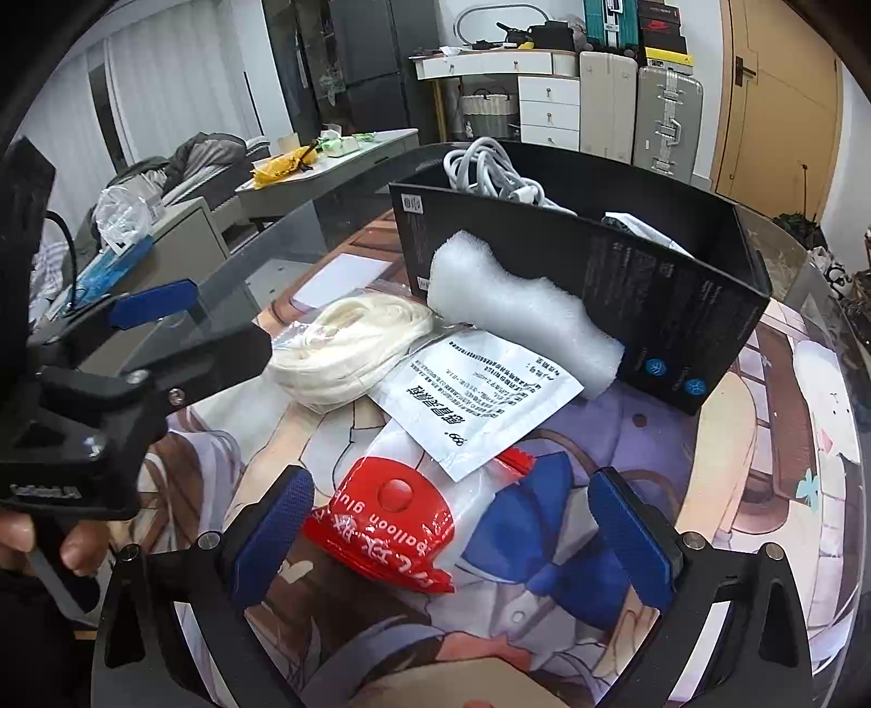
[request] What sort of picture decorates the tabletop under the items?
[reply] It has a colourful anime-style illustration that includes a big blue bow.
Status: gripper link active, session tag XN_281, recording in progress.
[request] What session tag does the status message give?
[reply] XN_281
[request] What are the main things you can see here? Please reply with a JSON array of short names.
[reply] ["black open box", "coiled grey cable", "white foam piece", "white printed packet", "red and white packet", "bag with cream-coloured coil", "suitcases", "wooden door", "white desk with drawers", "curtains"]
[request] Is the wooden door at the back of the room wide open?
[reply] No, it's closed.
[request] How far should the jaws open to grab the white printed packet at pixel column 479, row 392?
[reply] 5.6 cm
